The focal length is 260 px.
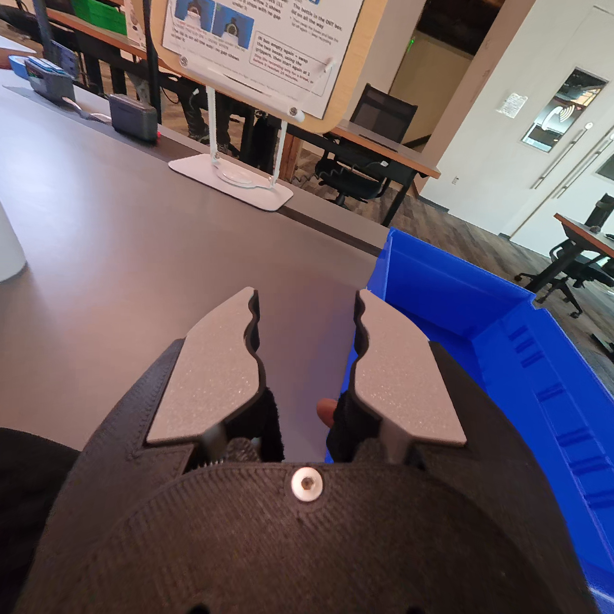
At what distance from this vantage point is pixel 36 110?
47.7 centimetres

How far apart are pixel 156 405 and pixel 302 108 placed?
0.503 meters

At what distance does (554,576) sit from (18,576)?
193 mm

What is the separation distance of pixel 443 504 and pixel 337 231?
527 mm

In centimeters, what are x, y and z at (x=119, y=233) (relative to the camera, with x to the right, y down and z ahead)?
(-23.0, -9.1, 31.6)

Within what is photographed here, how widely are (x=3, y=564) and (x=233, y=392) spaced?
0.483ft

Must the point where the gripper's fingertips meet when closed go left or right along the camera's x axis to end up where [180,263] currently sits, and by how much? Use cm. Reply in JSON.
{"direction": "left", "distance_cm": 15.1}

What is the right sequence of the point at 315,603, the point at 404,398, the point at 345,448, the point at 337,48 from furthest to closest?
the point at 337,48, the point at 345,448, the point at 404,398, the point at 315,603

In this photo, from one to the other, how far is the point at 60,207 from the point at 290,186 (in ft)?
1.502

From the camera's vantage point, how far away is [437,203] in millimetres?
4240

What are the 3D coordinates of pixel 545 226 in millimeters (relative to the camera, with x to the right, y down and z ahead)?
(3715, -1248, 4014)

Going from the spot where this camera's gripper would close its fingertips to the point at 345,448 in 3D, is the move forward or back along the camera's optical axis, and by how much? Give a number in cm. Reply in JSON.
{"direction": "forward", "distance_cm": 4.3}

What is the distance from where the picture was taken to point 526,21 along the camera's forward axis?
2930mm

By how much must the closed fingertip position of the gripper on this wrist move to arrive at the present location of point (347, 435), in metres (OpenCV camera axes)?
(0.031, 0.103, 0.046)

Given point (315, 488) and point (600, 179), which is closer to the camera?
point (315, 488)

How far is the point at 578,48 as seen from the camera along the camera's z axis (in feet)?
9.692

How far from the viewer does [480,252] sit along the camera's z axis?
10.666 feet

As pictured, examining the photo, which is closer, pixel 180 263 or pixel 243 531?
pixel 243 531

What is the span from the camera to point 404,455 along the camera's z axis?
2.50 inches

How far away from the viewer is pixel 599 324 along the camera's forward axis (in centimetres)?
270.1

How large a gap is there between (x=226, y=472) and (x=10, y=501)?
0.523 feet

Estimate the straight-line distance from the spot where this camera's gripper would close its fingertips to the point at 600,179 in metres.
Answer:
5.568

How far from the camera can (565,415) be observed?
23.6 centimetres

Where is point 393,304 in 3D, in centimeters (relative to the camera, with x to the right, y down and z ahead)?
(13.5, -0.4, 40.2)

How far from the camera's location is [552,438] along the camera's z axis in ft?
0.770

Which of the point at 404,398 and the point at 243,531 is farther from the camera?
the point at 404,398

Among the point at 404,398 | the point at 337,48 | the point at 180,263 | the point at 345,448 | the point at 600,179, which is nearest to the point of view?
the point at 404,398
